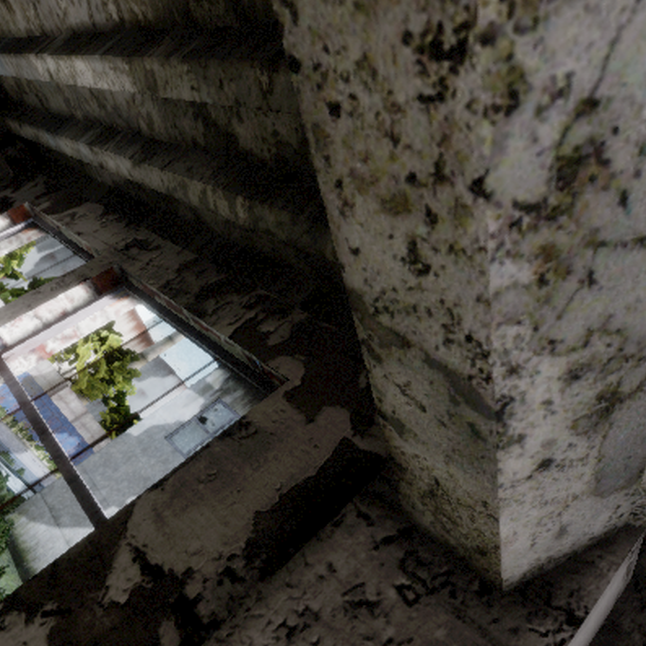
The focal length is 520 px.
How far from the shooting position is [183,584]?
4.81 feet

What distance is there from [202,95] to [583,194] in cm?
177

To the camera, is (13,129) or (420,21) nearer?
(420,21)

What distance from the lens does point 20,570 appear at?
45.8ft

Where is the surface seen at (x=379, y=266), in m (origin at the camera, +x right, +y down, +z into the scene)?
(0.08, -0.08, 0.70)

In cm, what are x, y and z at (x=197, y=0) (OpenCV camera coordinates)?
(-44, -116, 199)

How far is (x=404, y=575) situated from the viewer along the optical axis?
3.57ft

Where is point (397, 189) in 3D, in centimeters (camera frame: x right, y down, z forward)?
(9, -15, 59)

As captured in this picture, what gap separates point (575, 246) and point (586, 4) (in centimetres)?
23

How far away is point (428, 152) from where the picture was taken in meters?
0.52

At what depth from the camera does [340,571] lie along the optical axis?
113 centimetres

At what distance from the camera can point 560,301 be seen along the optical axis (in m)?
0.61

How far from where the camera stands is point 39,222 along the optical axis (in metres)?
4.53

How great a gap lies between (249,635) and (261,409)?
94cm

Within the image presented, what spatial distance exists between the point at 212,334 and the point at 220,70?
117 centimetres

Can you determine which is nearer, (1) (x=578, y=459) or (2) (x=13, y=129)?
(1) (x=578, y=459)

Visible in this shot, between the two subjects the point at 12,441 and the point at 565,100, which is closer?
the point at 565,100

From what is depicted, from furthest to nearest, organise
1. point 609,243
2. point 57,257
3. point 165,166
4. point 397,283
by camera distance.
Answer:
point 57,257
point 165,166
point 397,283
point 609,243

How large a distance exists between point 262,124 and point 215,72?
303 millimetres

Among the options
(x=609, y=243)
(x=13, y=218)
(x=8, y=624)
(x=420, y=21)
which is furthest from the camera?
(x=13, y=218)

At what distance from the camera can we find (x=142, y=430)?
1709 cm

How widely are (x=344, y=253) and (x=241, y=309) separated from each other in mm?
1814

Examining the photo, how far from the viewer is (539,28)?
43 cm
